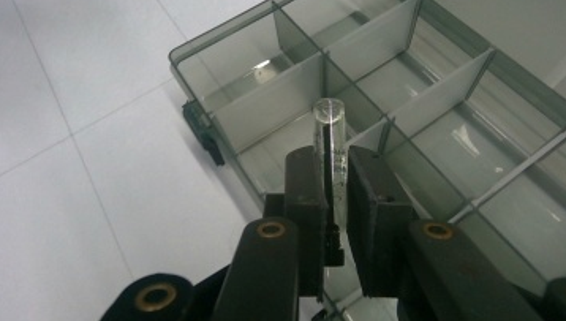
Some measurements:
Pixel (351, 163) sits 9.1 centimeters from the camera.
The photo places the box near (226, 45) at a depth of 18.9 centimeters.
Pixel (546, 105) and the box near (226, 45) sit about 15.8 centimeters from each other.
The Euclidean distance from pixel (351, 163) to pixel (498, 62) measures 11.6 centimeters.
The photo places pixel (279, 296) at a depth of 5.3 centimeters.
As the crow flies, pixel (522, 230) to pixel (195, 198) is 16.4 centimeters.
